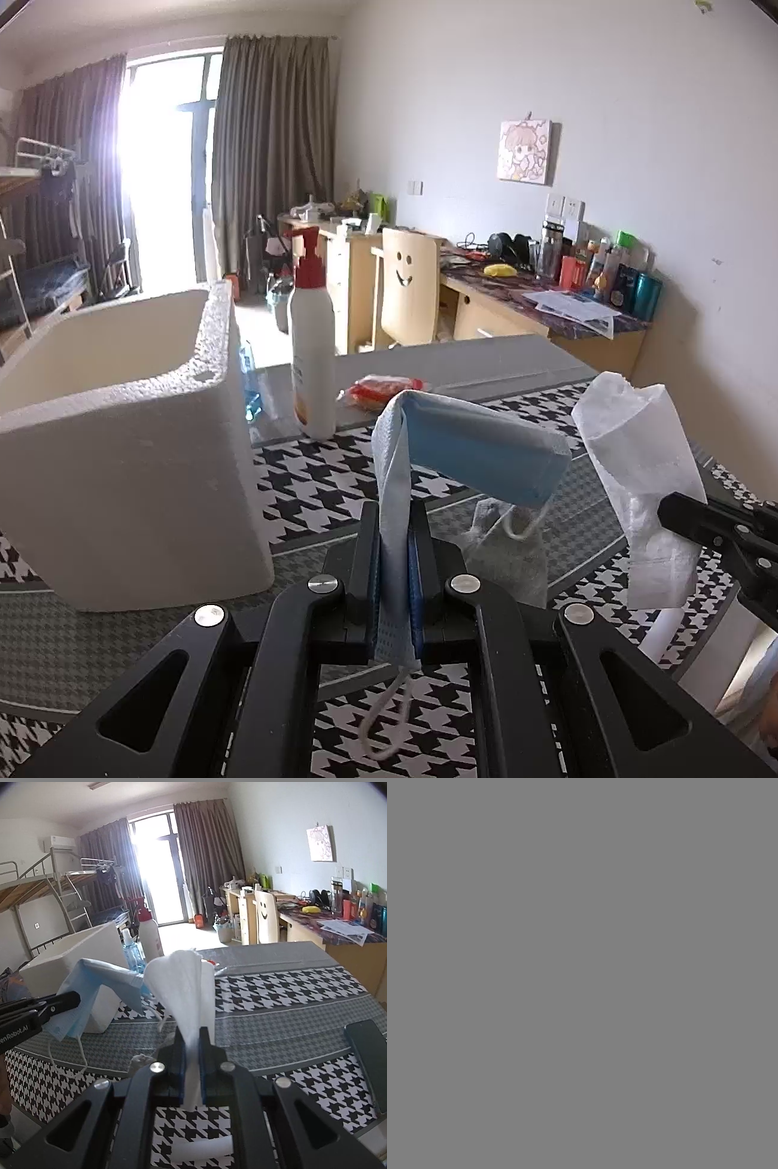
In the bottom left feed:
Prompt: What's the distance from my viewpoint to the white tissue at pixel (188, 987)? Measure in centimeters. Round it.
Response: 13 cm

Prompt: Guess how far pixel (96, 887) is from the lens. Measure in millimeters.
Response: 3282 mm

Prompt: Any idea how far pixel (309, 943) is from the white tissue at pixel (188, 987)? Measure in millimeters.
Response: 533 mm

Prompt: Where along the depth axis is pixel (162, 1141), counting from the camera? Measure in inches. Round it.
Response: 5 in

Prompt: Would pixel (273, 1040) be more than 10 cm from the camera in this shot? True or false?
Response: True

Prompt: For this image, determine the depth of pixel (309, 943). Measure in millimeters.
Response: 493 mm

